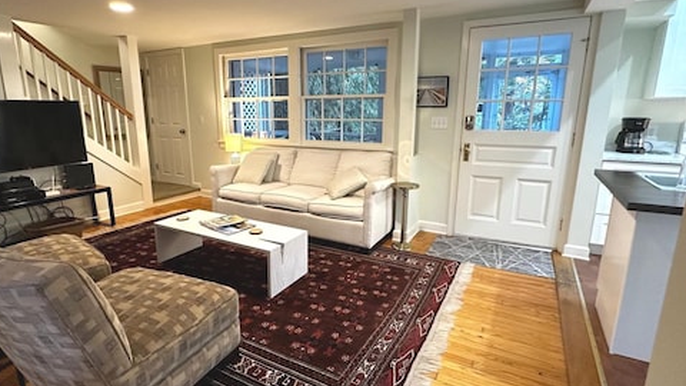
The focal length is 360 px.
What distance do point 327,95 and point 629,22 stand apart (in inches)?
111

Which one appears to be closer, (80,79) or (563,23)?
(563,23)

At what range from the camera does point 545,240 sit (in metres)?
3.58

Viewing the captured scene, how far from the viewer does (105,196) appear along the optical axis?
418 centimetres

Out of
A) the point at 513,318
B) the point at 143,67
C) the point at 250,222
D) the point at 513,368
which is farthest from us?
the point at 143,67

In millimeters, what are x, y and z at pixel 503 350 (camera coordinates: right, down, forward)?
(885, 878, 2090)

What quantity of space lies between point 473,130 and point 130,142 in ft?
13.4

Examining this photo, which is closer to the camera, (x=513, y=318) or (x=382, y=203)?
(x=513, y=318)

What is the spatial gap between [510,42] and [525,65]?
0.25 m

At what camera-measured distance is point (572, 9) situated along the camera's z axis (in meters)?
3.13

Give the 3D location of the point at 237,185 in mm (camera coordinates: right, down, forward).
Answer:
(-1206, -89, 4081)

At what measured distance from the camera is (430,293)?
266cm

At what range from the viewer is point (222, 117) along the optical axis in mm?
5097

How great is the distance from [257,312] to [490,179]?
256 centimetres

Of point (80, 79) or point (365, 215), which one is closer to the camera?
point (365, 215)

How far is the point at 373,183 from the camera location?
10.8 feet

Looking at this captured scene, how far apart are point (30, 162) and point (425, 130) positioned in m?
3.90

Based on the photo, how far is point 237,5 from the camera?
3.08 metres

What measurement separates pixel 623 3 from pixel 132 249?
14.6 feet

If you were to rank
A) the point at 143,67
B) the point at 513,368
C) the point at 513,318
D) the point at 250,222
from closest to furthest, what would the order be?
the point at 513,368 < the point at 513,318 < the point at 250,222 < the point at 143,67

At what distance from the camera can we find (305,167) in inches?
166

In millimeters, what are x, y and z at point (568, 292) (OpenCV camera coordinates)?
(1640, 729, 2786)

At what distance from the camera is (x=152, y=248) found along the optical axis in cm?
330
